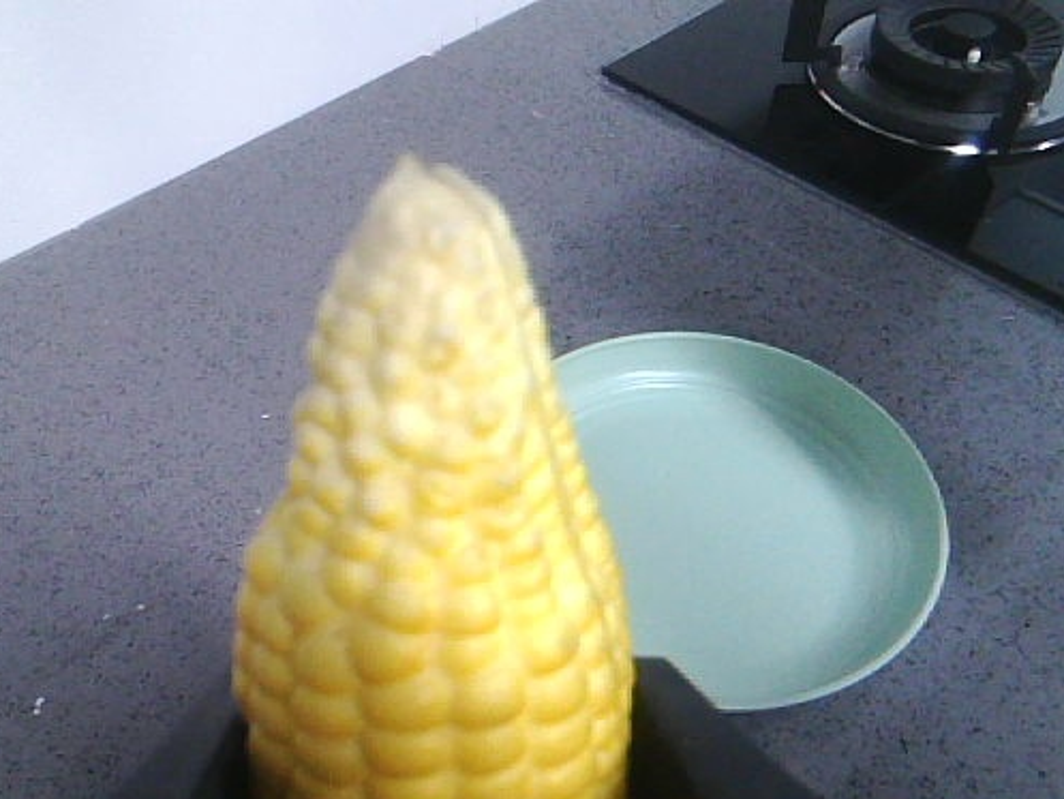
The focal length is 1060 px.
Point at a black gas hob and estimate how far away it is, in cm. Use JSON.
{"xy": [990, 129], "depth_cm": 62.1}
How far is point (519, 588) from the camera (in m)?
0.086
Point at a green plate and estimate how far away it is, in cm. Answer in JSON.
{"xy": [776, 513], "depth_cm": 45.8}
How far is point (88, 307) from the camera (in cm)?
56.6
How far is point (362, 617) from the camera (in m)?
0.085
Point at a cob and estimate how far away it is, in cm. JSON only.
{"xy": [433, 673], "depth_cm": 8.5}
